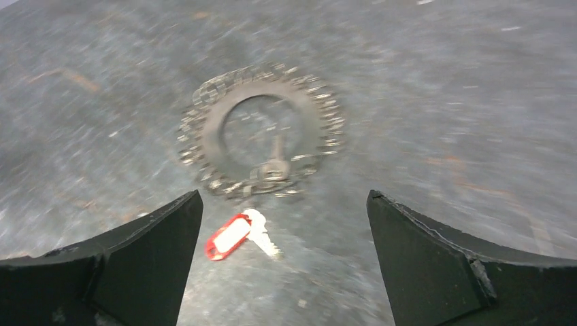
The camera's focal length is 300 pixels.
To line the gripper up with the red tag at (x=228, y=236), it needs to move 50 mm to the left.
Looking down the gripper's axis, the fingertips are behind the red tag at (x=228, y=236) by 32 mm.
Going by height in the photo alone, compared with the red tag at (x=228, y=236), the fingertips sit higher.
